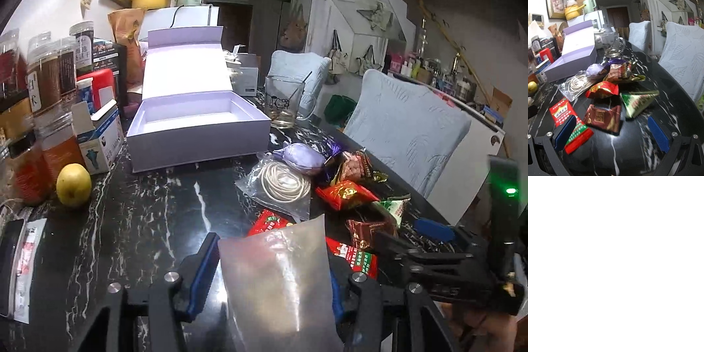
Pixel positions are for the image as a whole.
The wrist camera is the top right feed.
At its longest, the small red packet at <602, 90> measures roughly 2.7 in.
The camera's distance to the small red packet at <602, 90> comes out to 6.3 in.
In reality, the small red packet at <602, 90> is 1.3 in wide.
